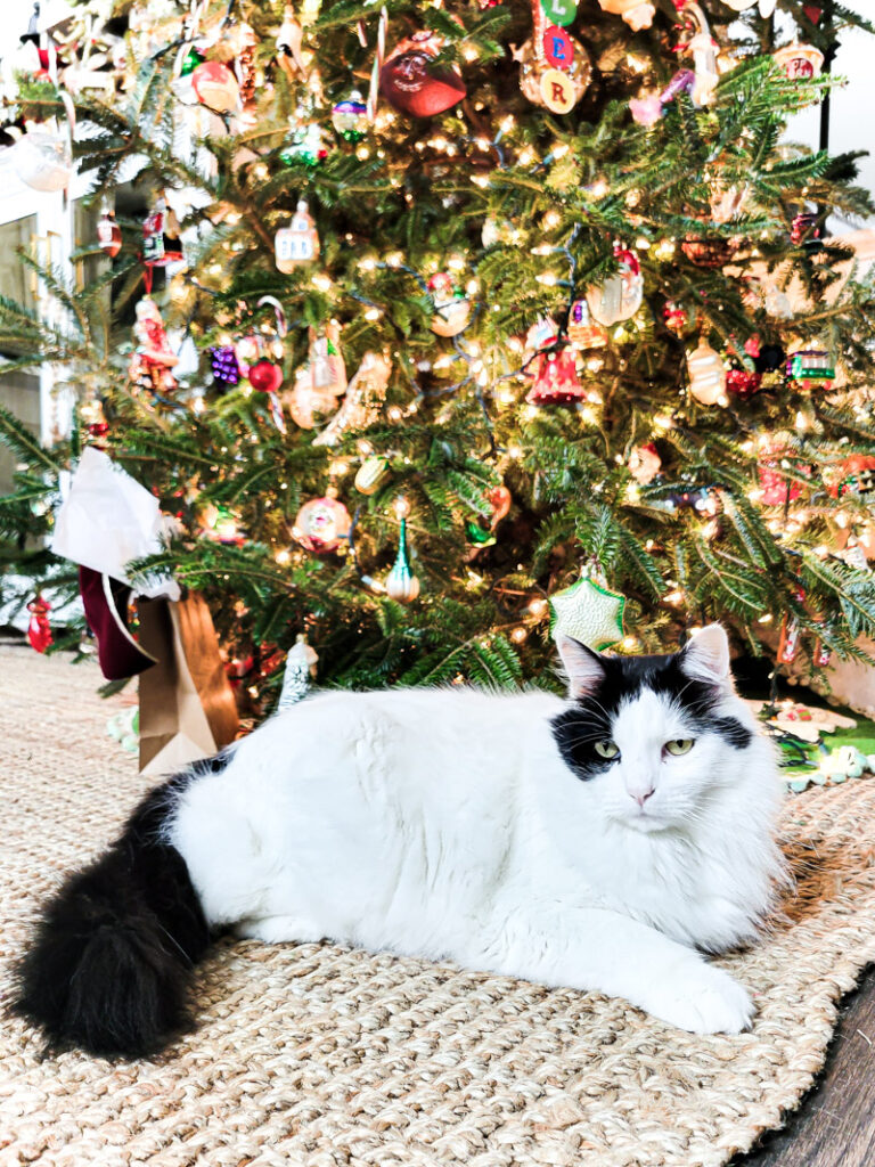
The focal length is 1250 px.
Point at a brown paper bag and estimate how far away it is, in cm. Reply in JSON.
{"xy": [182, 687], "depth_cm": 170.3}
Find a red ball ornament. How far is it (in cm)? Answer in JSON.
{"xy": [420, 79], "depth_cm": 157.3}
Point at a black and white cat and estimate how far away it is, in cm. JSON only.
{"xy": [441, 847], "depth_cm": 116.3}
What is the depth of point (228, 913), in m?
1.18
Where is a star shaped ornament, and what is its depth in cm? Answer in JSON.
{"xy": [588, 614], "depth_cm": 126.9}
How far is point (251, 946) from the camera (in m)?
1.19
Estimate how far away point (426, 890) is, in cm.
116.7
